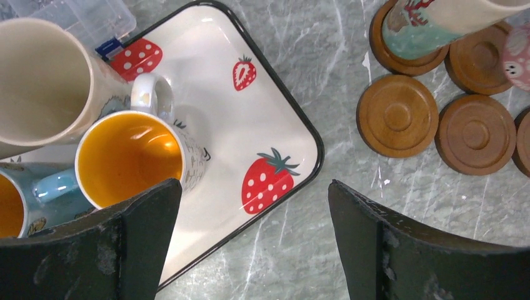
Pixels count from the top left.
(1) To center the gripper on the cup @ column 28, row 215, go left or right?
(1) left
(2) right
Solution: 1
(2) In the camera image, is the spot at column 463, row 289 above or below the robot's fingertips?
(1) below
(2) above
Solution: 1
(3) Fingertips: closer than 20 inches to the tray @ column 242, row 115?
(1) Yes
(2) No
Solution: 1
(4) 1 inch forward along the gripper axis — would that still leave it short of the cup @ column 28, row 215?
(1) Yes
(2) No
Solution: 2
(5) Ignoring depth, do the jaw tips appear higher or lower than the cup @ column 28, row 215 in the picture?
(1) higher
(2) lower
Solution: 1
